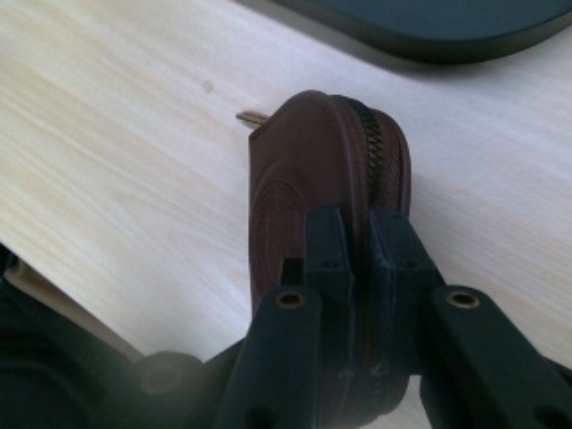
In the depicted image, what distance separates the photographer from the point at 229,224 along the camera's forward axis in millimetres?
206

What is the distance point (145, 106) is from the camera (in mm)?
220

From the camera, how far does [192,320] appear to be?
8.58 inches

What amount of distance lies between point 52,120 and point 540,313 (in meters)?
0.281

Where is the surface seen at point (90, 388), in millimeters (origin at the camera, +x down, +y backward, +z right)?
(127, -294, -142)

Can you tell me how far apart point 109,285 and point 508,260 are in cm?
21.4

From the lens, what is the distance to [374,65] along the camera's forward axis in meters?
0.175

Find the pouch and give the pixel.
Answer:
[315, 161]

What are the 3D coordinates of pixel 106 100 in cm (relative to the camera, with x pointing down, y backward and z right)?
(-6.5, -22.9, -10.2)

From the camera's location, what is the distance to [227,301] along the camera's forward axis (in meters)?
0.209

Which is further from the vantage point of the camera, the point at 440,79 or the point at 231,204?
the point at 231,204

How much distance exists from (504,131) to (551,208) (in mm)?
38

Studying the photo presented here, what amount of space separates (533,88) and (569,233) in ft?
0.204

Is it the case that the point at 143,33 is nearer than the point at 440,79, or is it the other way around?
the point at 440,79

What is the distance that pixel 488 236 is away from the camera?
162 mm

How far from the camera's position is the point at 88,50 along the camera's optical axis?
23.1cm

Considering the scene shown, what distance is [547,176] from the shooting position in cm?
15.3

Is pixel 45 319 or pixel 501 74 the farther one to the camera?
pixel 45 319
